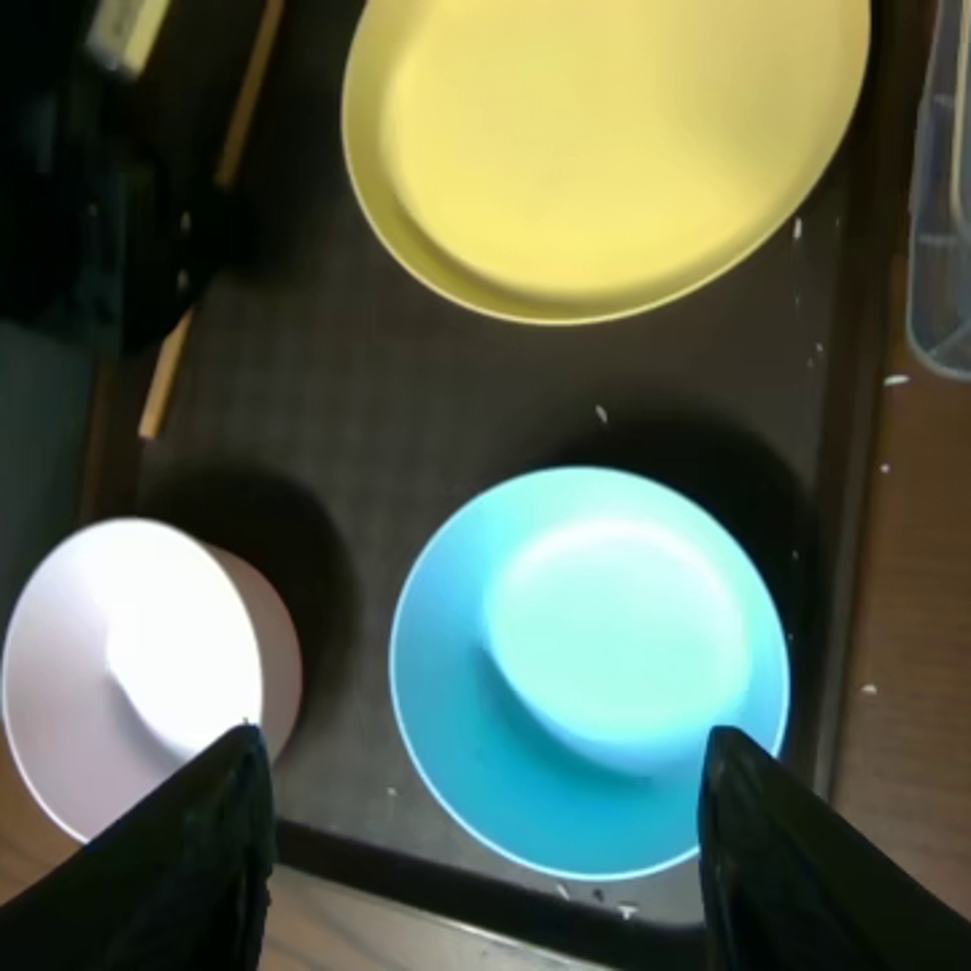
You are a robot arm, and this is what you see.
how far to strafe and how far to raise or lower to aim at the round pale-yellow plate near (594, 138)
Roughly is fine. Answer in a sentence. -> The horizontal and vertical correction to target the round pale-yellow plate near (594, 138) is 2 inches right and 2 inches up.
Distance the end effector must still advance to come level with the round pale-yellow plate near (594, 138)? Roughly is fine. Answer in a sentence. -> Ignoring sideways offset, the round pale-yellow plate near (594, 138) is ahead of the fingertips along the approach axis by 11 inches.
fingers to the white bowl near (149, 648) how far
Roughly is fine. Answer in a sentence. -> Measured at the fingertips, my distance to the white bowl near (149, 648) is 12 inches.
How much reach is still needed along the approach axis to get level with the blue bowl near (586, 629)? Roughly is fine. Answer in a sentence. -> For the fingertips to be even with the blue bowl near (586, 629), the arm must advance 7 inches.
left or right to line up w/ the blue bowl near (586, 629)? Answer in a sentence. -> To line up with the blue bowl near (586, 629), the gripper must shift right.
